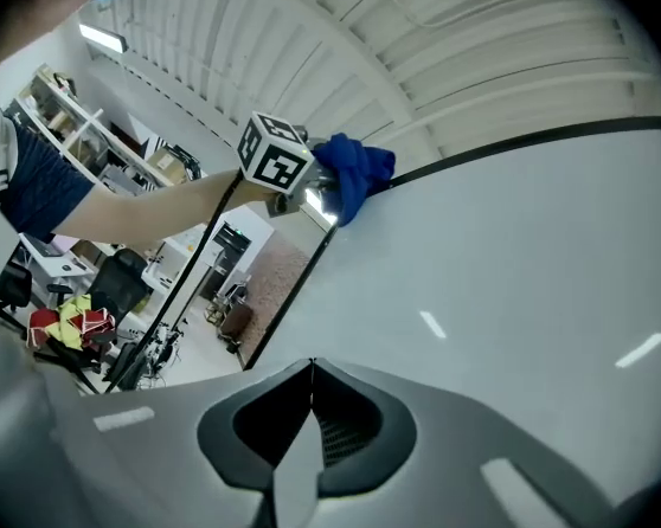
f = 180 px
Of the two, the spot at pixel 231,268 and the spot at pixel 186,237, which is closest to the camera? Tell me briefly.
The spot at pixel 186,237, I think.

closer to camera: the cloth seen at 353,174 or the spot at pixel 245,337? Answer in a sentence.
The cloth seen at 353,174 is closer.

